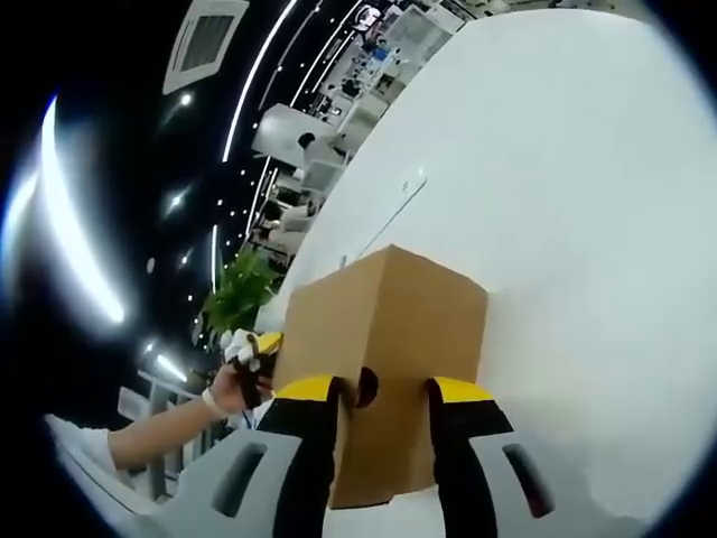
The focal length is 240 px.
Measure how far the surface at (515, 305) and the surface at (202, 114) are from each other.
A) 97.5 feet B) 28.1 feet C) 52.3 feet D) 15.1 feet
D) 15.1 feet
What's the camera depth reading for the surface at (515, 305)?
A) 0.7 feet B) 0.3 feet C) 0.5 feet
C) 0.5 feet
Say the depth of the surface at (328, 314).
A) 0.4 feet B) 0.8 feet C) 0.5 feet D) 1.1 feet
C) 0.5 feet
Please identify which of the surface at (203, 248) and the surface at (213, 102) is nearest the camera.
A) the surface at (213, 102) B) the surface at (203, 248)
A) the surface at (213, 102)
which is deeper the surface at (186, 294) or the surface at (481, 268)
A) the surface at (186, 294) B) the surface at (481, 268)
A) the surface at (186, 294)
